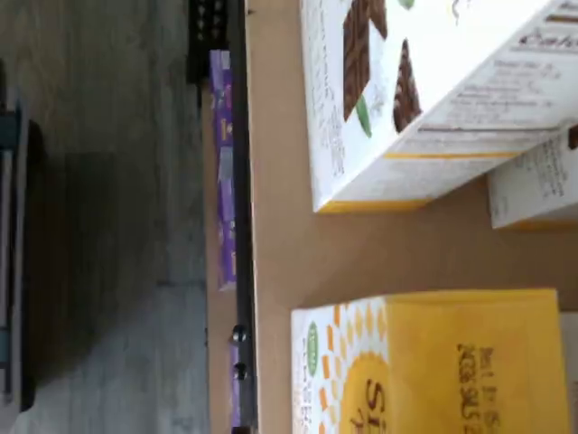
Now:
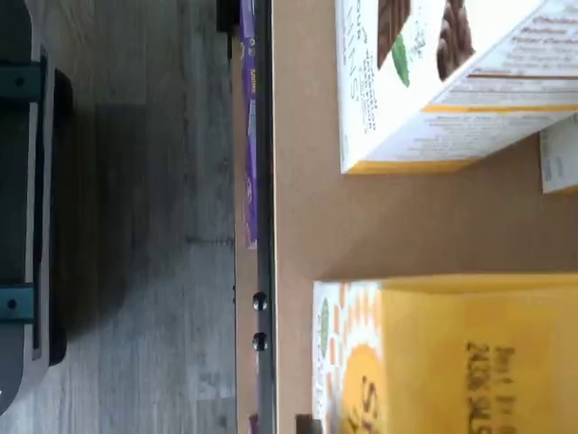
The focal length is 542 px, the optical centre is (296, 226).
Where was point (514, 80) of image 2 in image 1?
[455, 132]
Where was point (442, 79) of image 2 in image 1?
[398, 131]
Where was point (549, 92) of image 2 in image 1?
[484, 142]
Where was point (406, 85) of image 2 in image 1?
[369, 136]
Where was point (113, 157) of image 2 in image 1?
[83, 203]
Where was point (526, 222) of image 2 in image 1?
[478, 254]
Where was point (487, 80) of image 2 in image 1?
[433, 132]
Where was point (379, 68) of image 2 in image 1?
[346, 121]
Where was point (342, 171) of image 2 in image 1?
[315, 210]
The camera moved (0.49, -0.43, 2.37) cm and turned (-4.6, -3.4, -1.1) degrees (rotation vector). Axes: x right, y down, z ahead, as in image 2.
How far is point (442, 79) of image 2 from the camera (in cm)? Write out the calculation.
Match in image 1: (398, 131)
Lens distortion: small
Without the rotation = (398, 131) rotated by (4.6, 3.4, 1.1) degrees = (436, 86)
Disparity in y = 86 - 79 = 7 px, too small to triangulate
Depth ≈ 12.9 cm
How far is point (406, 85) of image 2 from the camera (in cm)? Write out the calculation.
Match in image 1: (369, 136)
Lens distortion: small
Without the rotation = (369, 136) rotated by (4.6, 3.4, 1.1) degrees = (406, 91)
Disparity in y = 91 - 85 = 6 px, too small to triangulate
Depth ≈ 15.1 cm
